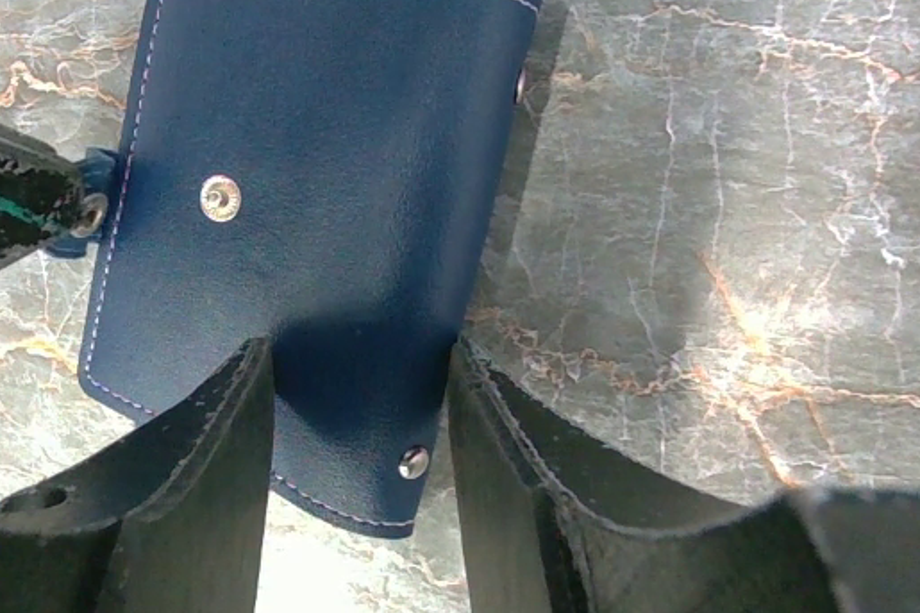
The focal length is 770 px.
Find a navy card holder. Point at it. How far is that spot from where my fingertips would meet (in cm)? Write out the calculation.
Where the fingertips would meet: at (361, 352), depth ≈ 15.0 cm
Navy card holder: at (333, 43), depth ≈ 13.9 cm
Forward = object depth − fingertip depth = 13.9 − 15.0 = -1.1 cm
Right of the fingertips ≈ -0.5 cm
Down from the fingertips ≈ -5.6 cm
Straight-line distance = √(forward² + right² + down²) = √((-1.1)² + (-0.5)² + (-5.6)²) = 5.7 cm
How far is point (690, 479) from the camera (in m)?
0.14
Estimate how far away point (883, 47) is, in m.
0.13
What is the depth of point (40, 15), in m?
0.18
